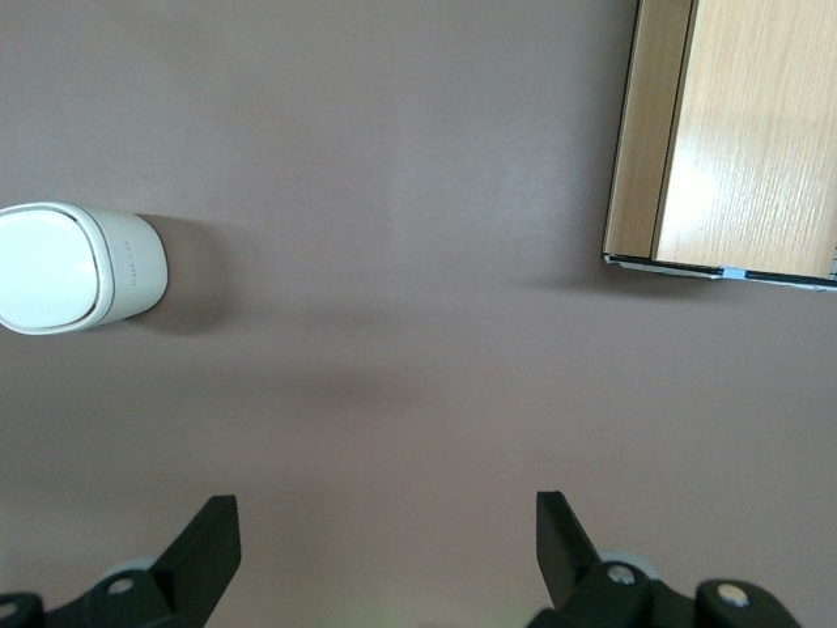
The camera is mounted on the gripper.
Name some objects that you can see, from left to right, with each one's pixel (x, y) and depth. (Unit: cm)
- white trash can: [64, 267], 49.0 cm
- light wooden cabinet: [727, 155], 42.2 cm

